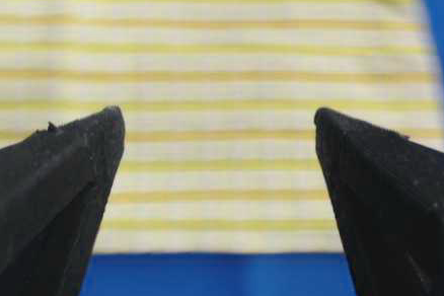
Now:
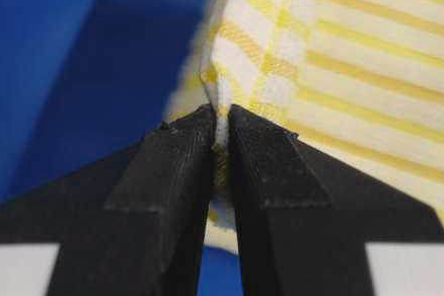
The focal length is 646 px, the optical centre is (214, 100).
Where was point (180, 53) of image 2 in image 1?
out of view
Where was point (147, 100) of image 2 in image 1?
out of view
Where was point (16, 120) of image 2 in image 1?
out of view
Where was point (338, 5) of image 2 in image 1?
out of view
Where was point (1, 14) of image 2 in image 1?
out of view
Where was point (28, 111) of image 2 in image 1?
out of view
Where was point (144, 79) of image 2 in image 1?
out of view
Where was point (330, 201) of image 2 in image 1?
on the gripper
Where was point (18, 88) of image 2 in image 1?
out of view
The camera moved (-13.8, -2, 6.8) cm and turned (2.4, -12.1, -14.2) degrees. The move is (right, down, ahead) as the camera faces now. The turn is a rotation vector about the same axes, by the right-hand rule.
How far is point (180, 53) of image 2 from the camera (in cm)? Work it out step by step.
Match in image 1: out of view, so can't triangulate
Depth ≈ 23.5 cm
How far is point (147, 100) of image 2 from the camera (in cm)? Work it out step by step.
Match in image 1: out of view, so can't triangulate
Depth ≈ 23.0 cm
